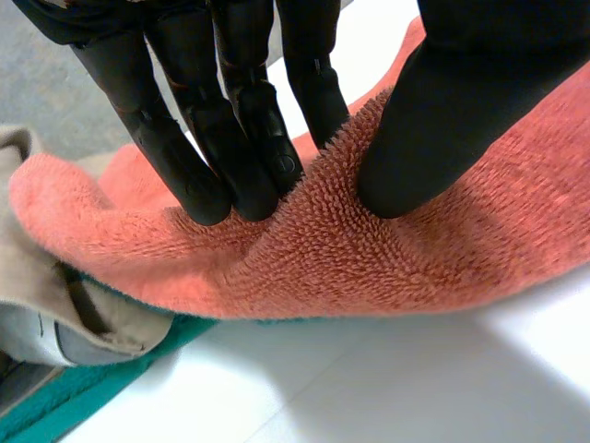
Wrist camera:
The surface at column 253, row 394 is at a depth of sixteen centimetres.
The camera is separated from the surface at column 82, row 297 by nineteen centimetres.
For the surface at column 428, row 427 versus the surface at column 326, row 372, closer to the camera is the surface at column 428, row 427.
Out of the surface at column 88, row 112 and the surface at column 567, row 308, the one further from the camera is the surface at column 88, row 112.
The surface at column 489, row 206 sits thirteen centimetres from the camera.
